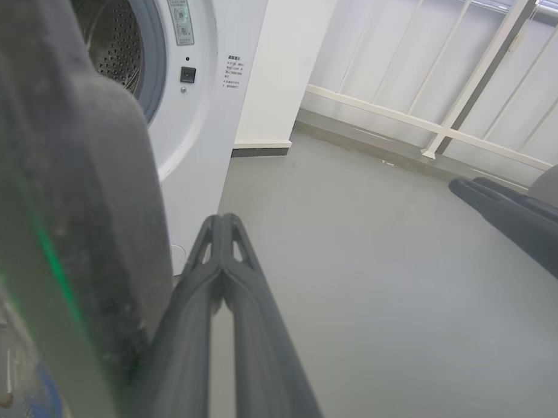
What's the depth of the white railing near column 456, row 115 in this frame? [m]

1.50

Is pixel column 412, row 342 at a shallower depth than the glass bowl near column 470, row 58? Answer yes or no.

not in view

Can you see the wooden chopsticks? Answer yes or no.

no

